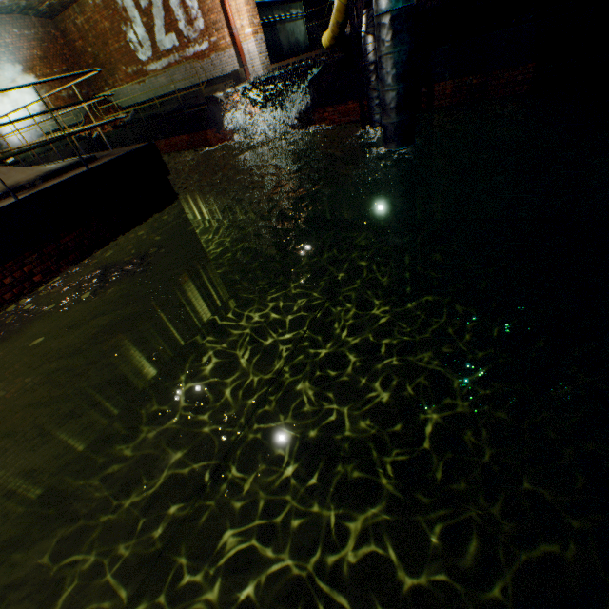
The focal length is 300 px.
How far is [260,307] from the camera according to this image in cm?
908

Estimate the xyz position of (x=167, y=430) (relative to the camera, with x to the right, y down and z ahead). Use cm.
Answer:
(-297, 274, 663)

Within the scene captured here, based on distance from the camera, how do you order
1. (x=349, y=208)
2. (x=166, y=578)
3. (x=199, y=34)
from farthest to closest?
(x=199, y=34)
(x=349, y=208)
(x=166, y=578)

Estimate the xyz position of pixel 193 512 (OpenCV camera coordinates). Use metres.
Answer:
(-2.05, 3.84, 5.62)

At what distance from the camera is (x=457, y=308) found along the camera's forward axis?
7.82m

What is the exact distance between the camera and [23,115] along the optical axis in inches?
535

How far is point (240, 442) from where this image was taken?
6.44 meters

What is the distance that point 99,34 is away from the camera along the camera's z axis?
43.8 ft

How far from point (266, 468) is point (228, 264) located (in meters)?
8.39

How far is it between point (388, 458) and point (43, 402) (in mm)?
6276

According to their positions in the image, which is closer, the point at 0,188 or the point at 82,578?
the point at 82,578

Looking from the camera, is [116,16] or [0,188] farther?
[116,16]

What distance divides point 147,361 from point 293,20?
15449 mm

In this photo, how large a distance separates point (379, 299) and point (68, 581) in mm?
8571

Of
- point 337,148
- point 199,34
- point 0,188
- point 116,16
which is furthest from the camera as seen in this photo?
point 116,16

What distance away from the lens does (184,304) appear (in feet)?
25.3

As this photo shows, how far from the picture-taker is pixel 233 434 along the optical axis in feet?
21.4

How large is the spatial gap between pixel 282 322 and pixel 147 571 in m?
5.73

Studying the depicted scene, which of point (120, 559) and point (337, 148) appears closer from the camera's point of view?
point (120, 559)

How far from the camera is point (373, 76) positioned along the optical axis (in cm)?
695

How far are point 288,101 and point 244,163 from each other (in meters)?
2.78

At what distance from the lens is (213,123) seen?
10.9m

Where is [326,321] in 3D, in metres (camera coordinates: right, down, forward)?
(0.63, 0.47, 8.61)
